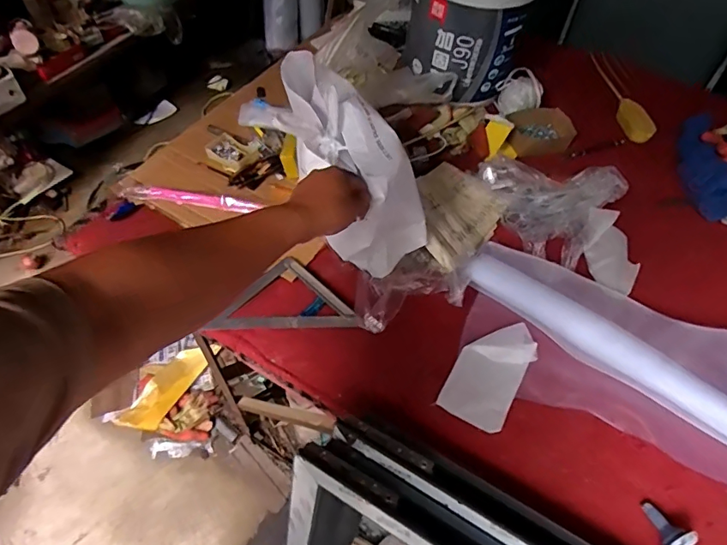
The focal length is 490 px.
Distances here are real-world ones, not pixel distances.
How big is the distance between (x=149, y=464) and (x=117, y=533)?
0.633 feet

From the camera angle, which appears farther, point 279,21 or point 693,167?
point 279,21

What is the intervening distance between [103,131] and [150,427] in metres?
1.422

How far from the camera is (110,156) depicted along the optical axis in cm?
228.9

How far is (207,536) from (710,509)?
4.042 ft

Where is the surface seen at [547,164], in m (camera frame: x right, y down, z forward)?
(0.426, -0.249, 1.131)

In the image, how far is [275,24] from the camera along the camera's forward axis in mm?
2491

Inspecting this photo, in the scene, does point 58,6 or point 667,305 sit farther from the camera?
point 58,6

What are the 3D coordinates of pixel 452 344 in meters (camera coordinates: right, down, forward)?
(0.150, 0.123, 0.826)

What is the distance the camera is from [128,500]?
143.2 centimetres

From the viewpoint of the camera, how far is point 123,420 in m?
1.549

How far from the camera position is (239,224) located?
0.512 metres

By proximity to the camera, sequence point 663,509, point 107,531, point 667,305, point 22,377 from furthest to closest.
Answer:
1. point 107,531
2. point 667,305
3. point 663,509
4. point 22,377

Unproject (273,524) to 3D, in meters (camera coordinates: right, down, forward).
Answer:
(-0.254, 0.713, 1.383)

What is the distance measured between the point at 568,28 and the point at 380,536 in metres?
2.304

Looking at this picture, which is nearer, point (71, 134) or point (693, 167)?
point (693, 167)

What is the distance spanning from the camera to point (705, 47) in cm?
214.1

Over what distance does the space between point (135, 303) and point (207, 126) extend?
0.814 metres

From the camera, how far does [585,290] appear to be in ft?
2.864

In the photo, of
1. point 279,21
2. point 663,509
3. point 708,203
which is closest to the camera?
point 663,509

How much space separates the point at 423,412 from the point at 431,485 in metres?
0.137

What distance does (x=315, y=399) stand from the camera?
78.6 cm

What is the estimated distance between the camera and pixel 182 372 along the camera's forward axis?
5.372ft
